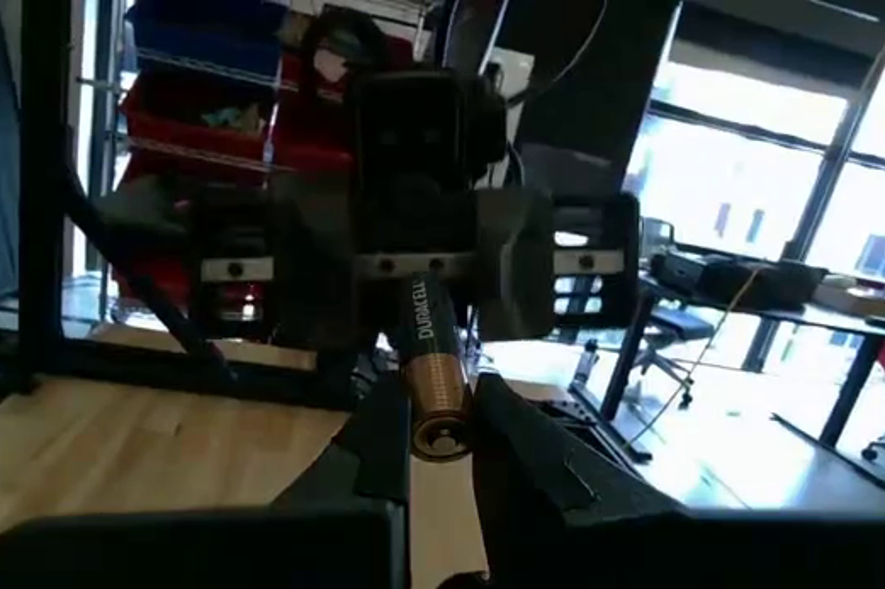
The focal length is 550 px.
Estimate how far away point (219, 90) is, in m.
2.15
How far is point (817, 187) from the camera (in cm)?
351.1
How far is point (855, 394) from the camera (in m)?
3.07
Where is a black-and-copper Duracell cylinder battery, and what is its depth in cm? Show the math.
Pixel: (427, 340)
Opposite edges: (404, 372), (461, 362)
Apparent size = √((461 − 404)² + (372 − 362)²) = 58 px
True size ≈ 1.1 cm
Distance from the camera = focal length × true size ÷ apparent size = 550 × 1.1 ÷ 58 = 10.4 cm
